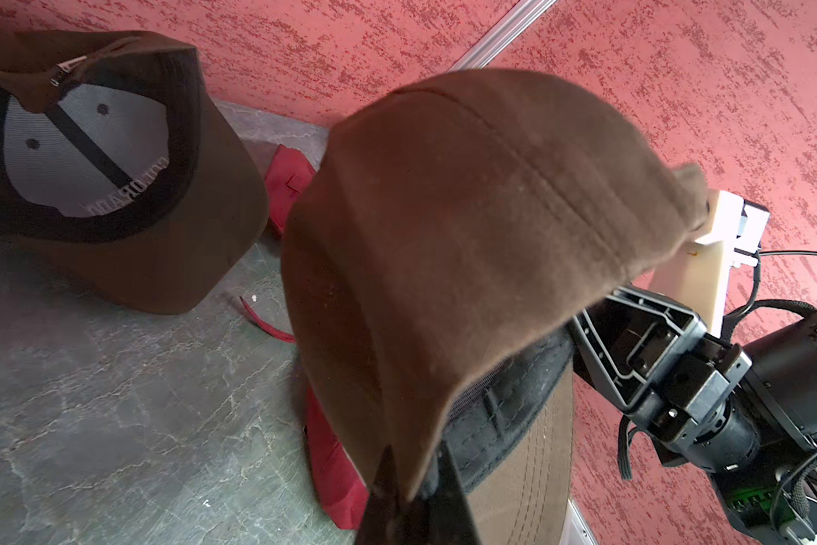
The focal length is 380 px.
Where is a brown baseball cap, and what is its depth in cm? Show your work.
Location: (491, 199)
Opposite edges: (392, 454), (558, 78)
Size in the image = √((558 − 392)² + (454 − 78)²) = 411 px
True size ≈ 9.2 cm
Depth = focal length × true size / size in the image = 380 × 9.2 / 411 = 8.5 cm
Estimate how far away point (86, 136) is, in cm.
34.2
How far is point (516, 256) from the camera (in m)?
0.077
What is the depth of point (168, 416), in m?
0.293
